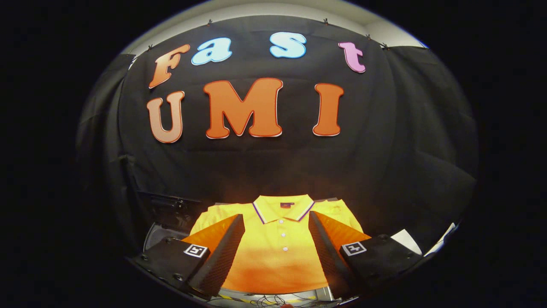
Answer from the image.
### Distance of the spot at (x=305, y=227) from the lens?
28.2 centimetres

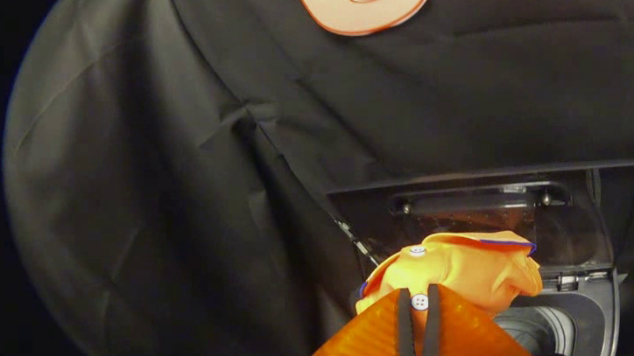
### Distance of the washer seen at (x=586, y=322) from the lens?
21.0 centimetres

